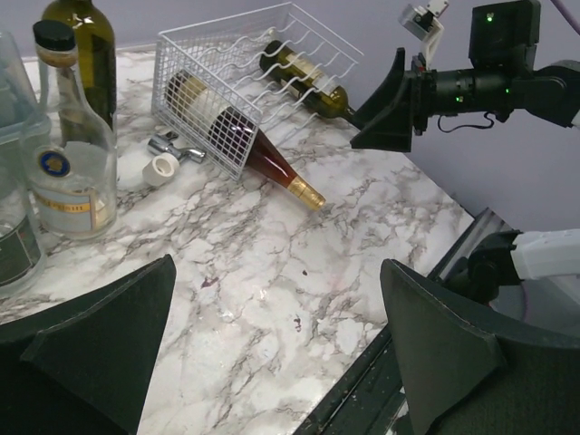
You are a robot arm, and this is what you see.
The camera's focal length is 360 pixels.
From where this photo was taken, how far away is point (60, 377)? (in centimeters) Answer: Estimated at 7.6 cm.
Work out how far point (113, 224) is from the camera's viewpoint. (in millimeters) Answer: The depth is 478 mm.
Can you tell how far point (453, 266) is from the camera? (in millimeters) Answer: 681 mm or so.
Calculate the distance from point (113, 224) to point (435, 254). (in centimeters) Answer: 56.0 cm or so.
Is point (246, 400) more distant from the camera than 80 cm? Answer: no
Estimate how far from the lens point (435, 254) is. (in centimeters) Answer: The camera is 68.3 cm from point (435, 254).
